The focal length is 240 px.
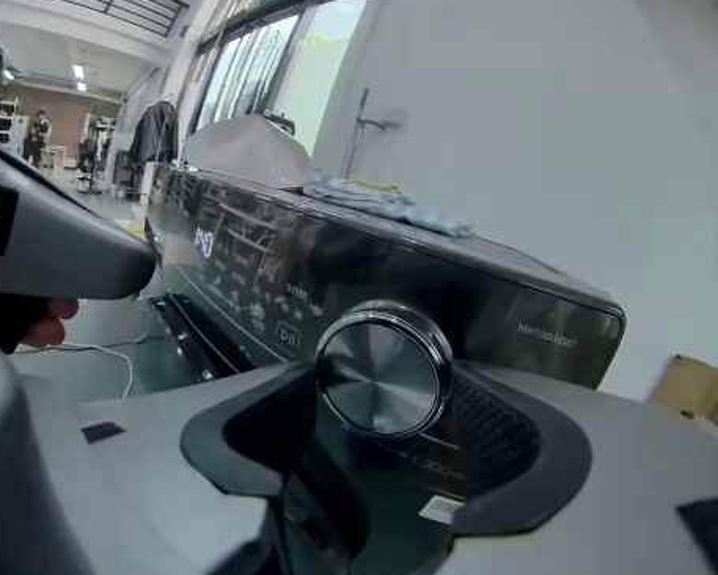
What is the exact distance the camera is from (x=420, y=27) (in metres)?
0.608

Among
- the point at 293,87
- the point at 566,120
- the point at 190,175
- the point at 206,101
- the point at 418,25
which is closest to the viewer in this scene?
the point at 190,175

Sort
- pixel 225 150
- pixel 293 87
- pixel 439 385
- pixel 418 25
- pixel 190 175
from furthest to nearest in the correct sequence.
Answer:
1. pixel 293 87
2. pixel 418 25
3. pixel 225 150
4. pixel 190 175
5. pixel 439 385

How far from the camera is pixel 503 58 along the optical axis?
1.668 ft

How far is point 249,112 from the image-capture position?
155.7cm

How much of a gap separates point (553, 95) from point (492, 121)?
244 mm

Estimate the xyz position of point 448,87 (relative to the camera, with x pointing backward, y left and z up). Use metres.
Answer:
(-0.637, -0.314, 0.721)

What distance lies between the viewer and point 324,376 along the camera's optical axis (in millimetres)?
110

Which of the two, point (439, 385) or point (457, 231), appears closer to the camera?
point (439, 385)

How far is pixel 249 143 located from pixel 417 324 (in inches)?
12.15

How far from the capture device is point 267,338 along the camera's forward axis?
0.506ft

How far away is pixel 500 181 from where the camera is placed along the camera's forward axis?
0.642 m

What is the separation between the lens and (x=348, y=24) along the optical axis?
1.026 metres

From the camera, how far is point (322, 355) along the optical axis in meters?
0.109

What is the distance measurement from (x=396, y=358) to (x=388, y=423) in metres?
0.034

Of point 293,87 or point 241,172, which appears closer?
point 241,172

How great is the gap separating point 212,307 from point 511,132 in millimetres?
896

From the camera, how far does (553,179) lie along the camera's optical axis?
1.814 feet

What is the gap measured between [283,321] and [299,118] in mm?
1653

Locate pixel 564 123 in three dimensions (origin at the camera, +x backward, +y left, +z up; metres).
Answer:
(-0.481, -0.659, 0.507)

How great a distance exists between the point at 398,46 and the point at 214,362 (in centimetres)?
119.4

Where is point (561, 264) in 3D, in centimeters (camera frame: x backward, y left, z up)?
(-60.2, -64.1, 4.9)
